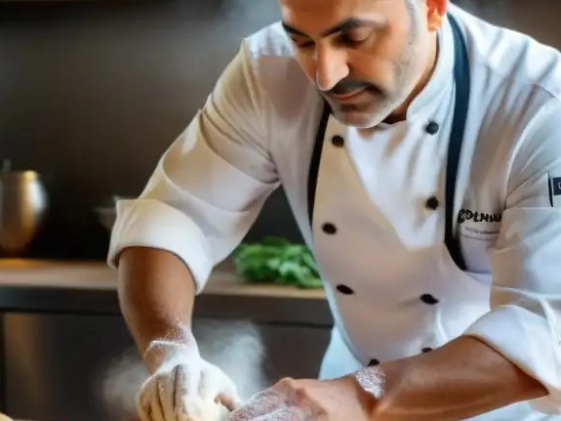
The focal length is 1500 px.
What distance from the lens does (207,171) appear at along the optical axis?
229cm

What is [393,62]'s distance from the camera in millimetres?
1954

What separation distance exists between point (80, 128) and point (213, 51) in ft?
1.43

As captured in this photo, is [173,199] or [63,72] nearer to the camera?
[173,199]

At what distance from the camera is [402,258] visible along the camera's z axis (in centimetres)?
227

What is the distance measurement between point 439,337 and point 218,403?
0.61 meters

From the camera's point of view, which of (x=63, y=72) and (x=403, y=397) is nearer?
(x=403, y=397)

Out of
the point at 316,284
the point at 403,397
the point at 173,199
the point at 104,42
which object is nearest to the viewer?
the point at 403,397

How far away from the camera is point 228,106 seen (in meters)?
2.29

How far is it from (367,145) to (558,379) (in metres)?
0.49

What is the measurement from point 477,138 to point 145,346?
56cm

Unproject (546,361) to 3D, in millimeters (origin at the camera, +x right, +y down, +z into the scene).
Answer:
(341, 194, 1911)

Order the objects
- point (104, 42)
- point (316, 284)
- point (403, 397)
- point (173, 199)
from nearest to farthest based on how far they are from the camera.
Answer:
point (403, 397), point (173, 199), point (316, 284), point (104, 42)

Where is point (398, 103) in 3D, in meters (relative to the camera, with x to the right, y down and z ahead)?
(0.16, -0.14, 2.02)

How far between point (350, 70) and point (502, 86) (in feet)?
1.03

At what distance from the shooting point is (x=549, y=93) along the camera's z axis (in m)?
2.10

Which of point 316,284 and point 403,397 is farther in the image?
point 316,284

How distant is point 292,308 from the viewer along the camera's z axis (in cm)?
322

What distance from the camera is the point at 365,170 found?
7.29ft

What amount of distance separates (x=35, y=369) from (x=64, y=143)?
0.82m

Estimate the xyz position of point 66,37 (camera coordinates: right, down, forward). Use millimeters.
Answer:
(-574, -464, 4041)

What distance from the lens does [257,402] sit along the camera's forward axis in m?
1.79

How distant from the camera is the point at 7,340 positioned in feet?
11.4
